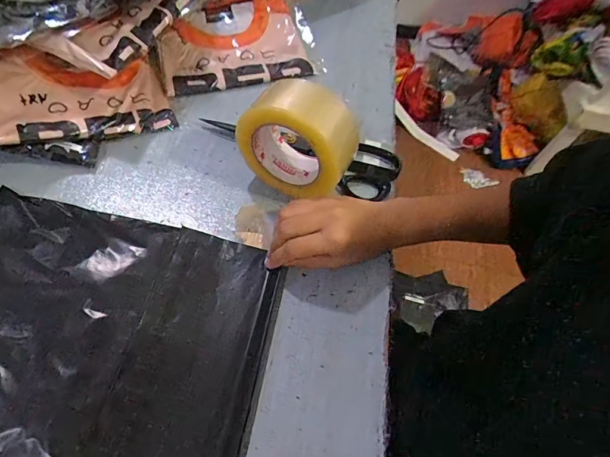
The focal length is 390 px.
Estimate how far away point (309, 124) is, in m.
0.377
